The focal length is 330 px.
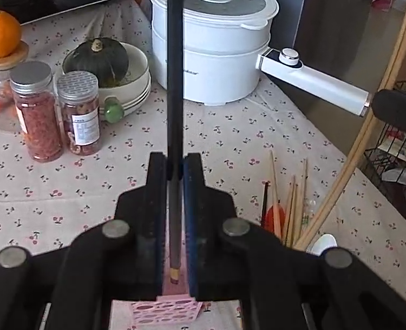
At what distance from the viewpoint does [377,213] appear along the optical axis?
1.501ft

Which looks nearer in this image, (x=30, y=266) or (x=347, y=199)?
(x=30, y=266)

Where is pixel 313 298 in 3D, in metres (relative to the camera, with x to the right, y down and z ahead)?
(0.027, 0.034, 0.074)

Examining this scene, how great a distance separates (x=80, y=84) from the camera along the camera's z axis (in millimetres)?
414

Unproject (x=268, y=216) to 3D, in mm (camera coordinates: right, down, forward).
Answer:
(89, 72, 447)

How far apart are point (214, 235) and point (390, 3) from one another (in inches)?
110.56

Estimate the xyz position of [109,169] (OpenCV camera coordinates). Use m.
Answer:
(-0.135, 0.009, 0.474)

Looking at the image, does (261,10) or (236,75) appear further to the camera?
(236,75)

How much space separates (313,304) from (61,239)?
1.228 feet

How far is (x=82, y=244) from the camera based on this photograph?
78 mm

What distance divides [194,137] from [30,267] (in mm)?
480

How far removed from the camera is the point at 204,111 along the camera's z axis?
588 mm

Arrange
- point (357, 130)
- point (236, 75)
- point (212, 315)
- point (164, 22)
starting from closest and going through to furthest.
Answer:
point (212, 315) → point (164, 22) → point (236, 75) → point (357, 130)

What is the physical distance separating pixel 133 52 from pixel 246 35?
205mm

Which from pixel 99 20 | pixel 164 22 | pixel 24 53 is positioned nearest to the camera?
pixel 24 53

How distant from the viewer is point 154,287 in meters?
0.076

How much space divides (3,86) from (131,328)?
1.265ft

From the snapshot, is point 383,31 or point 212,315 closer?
point 212,315

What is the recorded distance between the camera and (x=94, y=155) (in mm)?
486

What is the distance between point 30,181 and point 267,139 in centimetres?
38.1

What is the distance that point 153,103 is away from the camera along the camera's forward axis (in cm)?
58.6

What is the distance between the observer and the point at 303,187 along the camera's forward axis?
0.488m

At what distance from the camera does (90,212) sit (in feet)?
1.378
